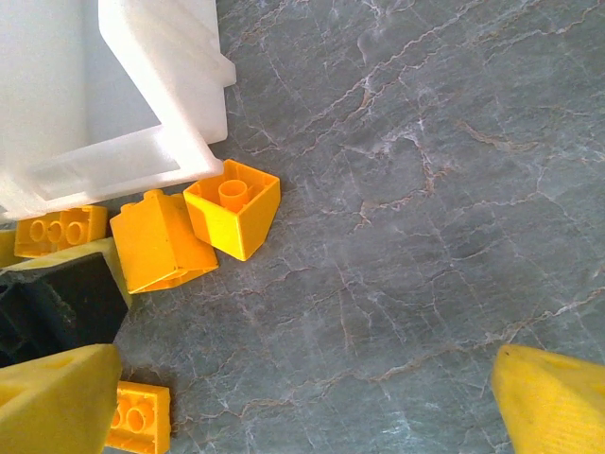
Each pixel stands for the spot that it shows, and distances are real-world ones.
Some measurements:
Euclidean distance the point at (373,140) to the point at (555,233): 8.0 cm
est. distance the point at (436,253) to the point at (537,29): 9.6 cm
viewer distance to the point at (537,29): 14.3 cm
